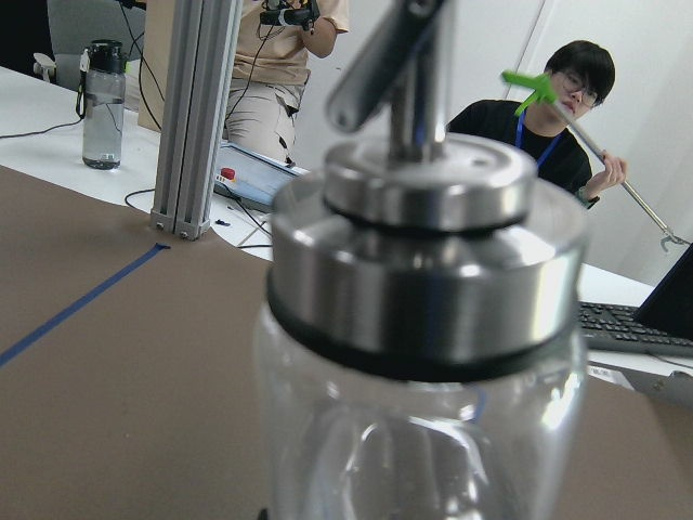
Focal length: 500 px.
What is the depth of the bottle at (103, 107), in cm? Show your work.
Actual size ≈ 23.8 cm
Edges: (101, 168), (106, 40)
Size in the image = √((106 - 101)² + (168 - 40)²) = 128 px
Distance = focal length · actual size / size in the image = 500 · 23.8 / 128 = 93.0 cm
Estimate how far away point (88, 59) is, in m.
0.89
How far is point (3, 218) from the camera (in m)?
0.56
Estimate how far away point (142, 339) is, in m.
0.46
